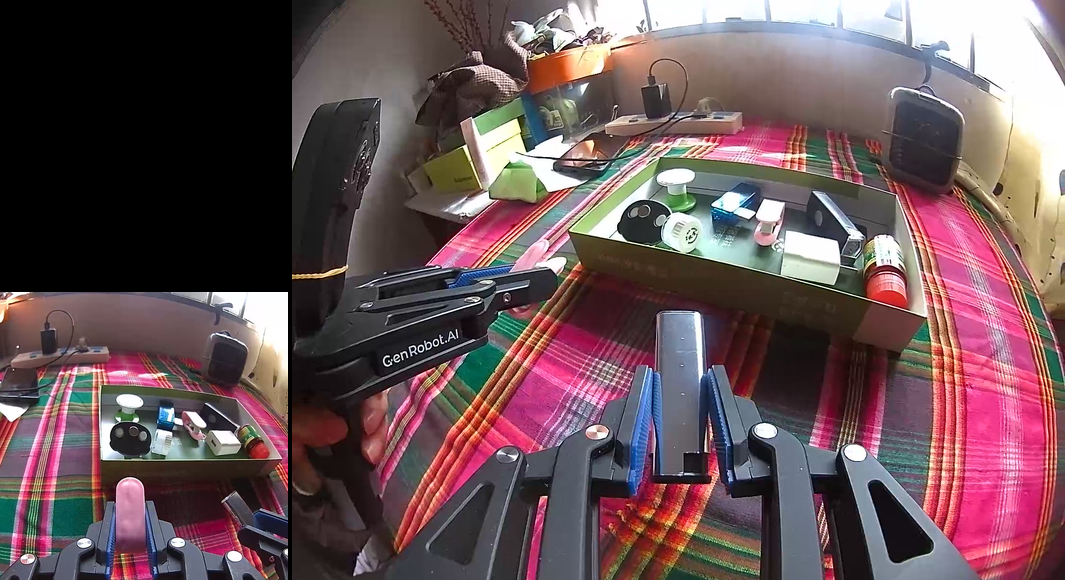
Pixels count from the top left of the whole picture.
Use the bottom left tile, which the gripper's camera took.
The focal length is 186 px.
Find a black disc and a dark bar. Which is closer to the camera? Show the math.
Black disc: at (130, 439), depth ≈ 20.4 cm
Dark bar: at (237, 506), depth ≈ 13.7 cm
Depths: 13.7 < 20.4
Answer: dark bar
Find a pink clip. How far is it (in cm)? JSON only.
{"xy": [193, 423], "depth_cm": 23.0}
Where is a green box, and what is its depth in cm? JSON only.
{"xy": [189, 467], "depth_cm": 17.3}
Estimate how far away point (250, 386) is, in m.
0.479
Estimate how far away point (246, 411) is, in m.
0.264
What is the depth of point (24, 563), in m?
0.061
